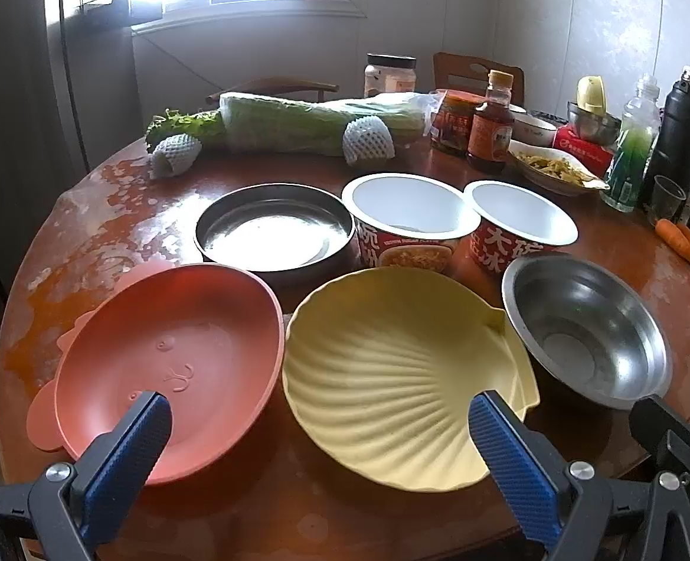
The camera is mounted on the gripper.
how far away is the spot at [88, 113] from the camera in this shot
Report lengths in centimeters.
It's 73.0 cm away.
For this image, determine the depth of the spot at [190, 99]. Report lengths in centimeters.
Approximately 120.4 cm.
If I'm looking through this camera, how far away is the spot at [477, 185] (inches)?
It's roughly 12.2 in from the lens.
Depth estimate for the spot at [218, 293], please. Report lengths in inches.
Its depth is about 9.1 in.
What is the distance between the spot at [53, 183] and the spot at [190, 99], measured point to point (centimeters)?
Roughly 71.2 cm in a straight line.
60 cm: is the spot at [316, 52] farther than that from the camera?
yes
